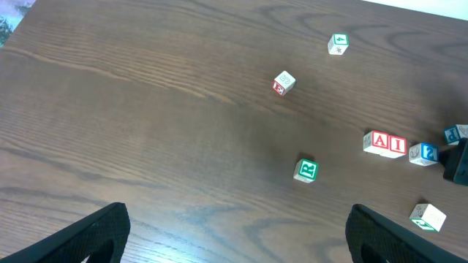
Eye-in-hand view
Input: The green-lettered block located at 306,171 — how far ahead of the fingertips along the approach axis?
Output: Approximately 25.1cm.
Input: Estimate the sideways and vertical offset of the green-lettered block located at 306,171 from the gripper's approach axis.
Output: Shift 11.6cm right and 15.8cm down.
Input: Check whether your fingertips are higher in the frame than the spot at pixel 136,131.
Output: No.
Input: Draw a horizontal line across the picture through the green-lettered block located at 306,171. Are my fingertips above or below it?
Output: The fingertips appear below the green-lettered block located at 306,171 in the picture.
